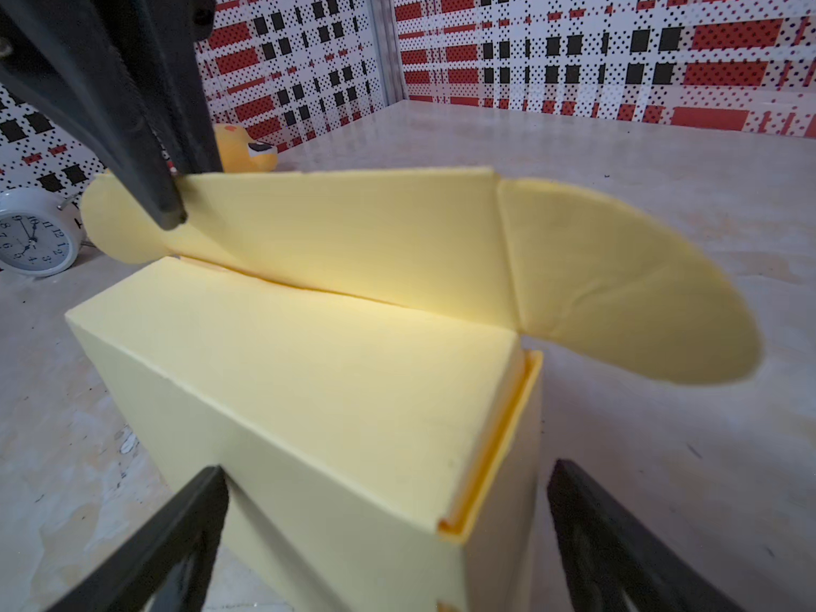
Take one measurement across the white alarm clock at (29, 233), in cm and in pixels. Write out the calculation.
Real size ≈ 9.4 cm
Opposite edges: (20, 272), (41, 188)
Apparent size = √((41 − 20)² + (272 − 188)²) = 87 px
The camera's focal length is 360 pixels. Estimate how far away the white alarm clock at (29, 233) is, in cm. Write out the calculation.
Distance = focal length × real size ÷ apparent size = 360 × 9.4 ÷ 87 = 38.9 cm
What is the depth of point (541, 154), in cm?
39.8
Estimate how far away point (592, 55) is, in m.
0.472
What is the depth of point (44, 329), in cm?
33.2
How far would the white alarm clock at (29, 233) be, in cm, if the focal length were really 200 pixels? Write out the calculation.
Distance = focal length × real size ÷ apparent size = 200 × 9.4 ÷ 87 = 21.6 cm
